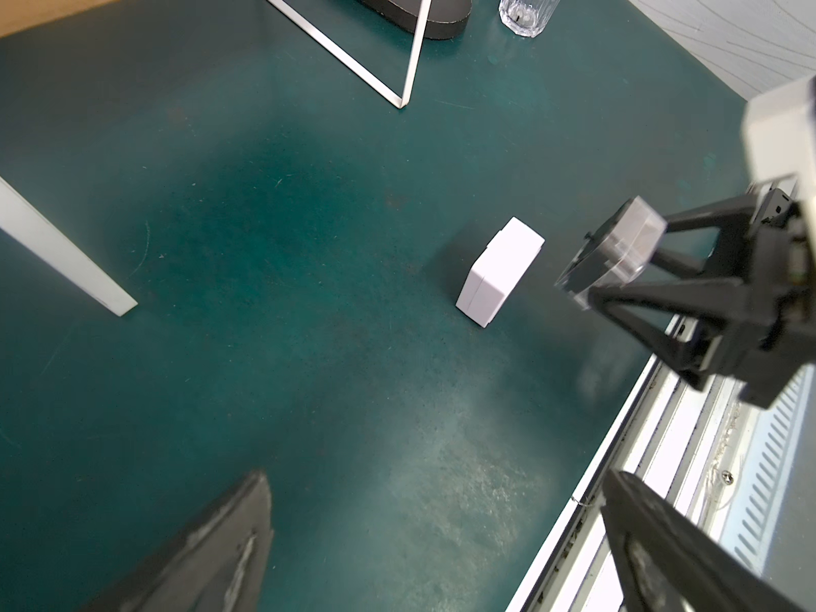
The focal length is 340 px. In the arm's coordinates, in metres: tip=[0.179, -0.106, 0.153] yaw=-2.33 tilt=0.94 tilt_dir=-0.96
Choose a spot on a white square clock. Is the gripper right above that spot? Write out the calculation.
White square clock: pixel (501, 270)
Going straight down, the gripper lands at: (383, 480)
Gap right in the picture ≈ 0.064 m
Gap up in the picture ≈ 0.120 m
Picture right, in the arm's axes = (cos(yaw), sin(yaw)) = (cos(-2.33), sin(-2.33)) = (-0.688, -0.725)
Picture up, in the arm's axes = (-sin(yaw), cos(yaw)) = (0.725, -0.688)
Move = gap right * picture right + gap up * picture up = 0.064 * (-0.688, -0.725) + 0.120 * (0.725, -0.688) = (0.043, -0.129) m
Target = tip + move = (0.179, -0.106) + (0.043, -0.129) = (0.222, -0.235) m
Distance to move = sqrt(0.043^2 + (-0.129)^2) = 0.136 m
Lined up (within 0.02 m)? 0.136 >= 0.02, so no
